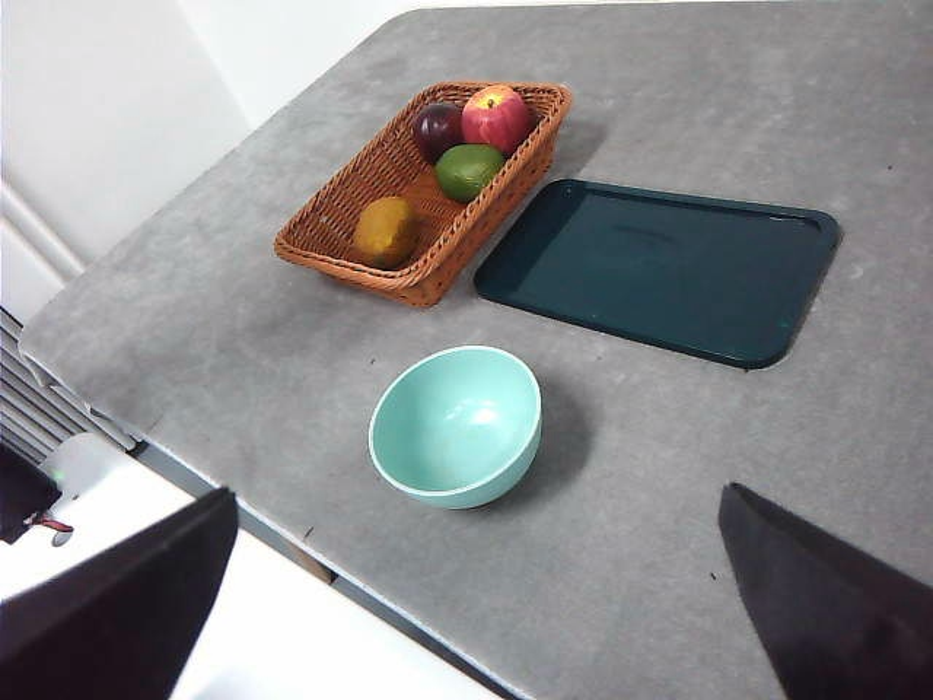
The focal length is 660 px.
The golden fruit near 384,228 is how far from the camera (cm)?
60.4cm
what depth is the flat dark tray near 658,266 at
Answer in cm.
54.1cm
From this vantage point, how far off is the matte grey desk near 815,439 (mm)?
410mm
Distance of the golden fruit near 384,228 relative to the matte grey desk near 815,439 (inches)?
15.4in
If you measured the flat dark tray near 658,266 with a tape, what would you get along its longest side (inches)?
10.6in
